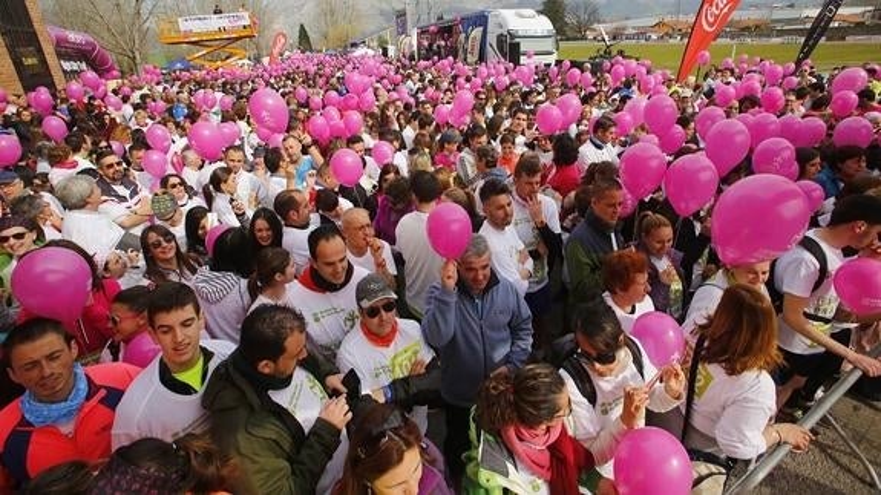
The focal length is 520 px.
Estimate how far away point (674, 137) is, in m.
6.191
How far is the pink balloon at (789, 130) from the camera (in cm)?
551.6
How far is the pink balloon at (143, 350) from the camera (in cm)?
252.3
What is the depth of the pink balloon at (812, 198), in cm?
373.0
